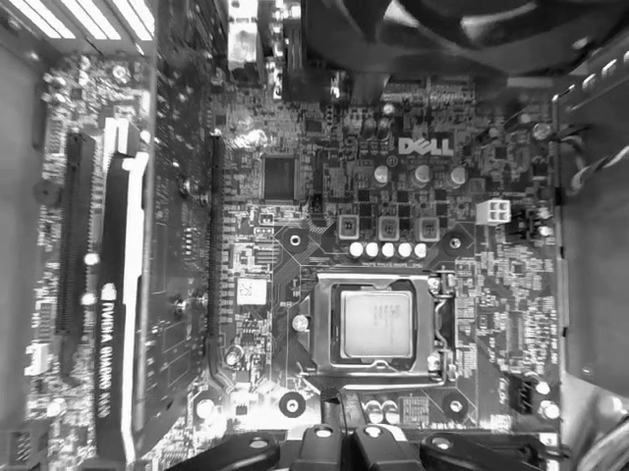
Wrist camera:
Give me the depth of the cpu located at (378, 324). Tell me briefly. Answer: I'd say 0.175 metres.
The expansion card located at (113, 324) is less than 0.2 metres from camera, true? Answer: Yes.
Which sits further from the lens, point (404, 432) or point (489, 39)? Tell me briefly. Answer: Point (404, 432) is the more distant one.
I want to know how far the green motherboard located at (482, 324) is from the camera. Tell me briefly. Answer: Around 0.181 metres.
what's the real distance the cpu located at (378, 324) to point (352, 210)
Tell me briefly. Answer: Straight line: 0.054 metres.
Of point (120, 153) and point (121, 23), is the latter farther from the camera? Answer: Yes.
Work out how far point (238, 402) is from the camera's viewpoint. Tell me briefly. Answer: It's roughly 0.175 metres from the lens.
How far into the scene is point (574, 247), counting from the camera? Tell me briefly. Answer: It's roughly 0.186 metres from the lens.
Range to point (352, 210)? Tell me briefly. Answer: Somewhere near 0.183 metres.
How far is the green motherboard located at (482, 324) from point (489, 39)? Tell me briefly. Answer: About 0.121 metres.
